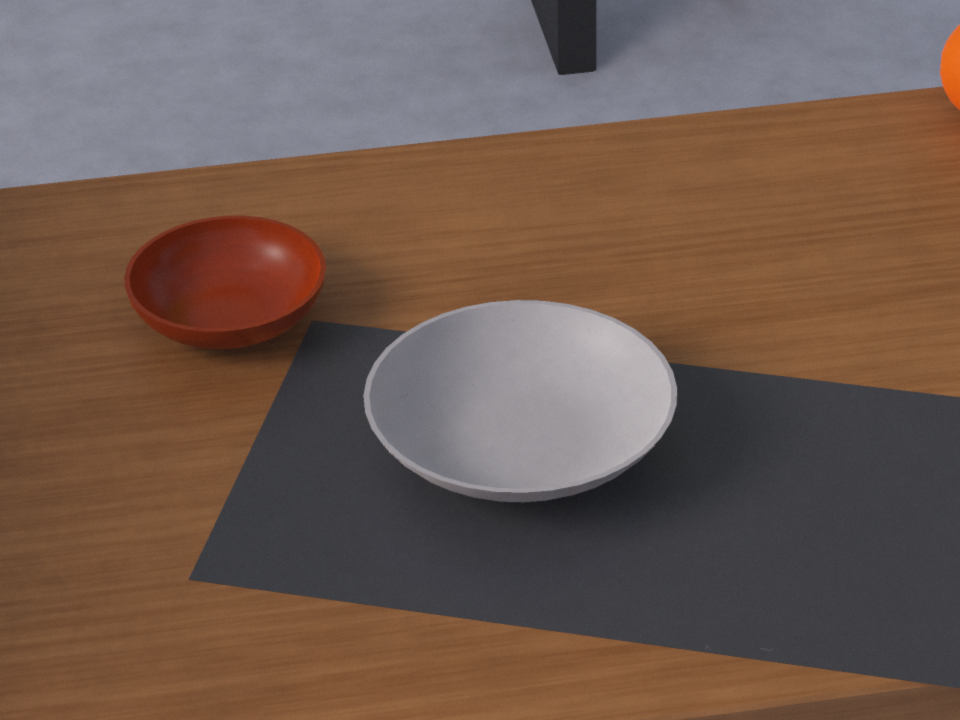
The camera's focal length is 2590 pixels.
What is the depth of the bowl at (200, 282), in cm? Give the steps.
Physical size ~ 11.1 cm
Edges: (124, 282), (323, 282)
Apparent size = 323 - 124 = 199 px
Depth = focal length * physical size / apparent size = 2590 * 11.1 / 199 = 144.5 cm
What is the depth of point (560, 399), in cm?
138.4
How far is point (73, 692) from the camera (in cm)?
122.1
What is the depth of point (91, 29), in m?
3.549
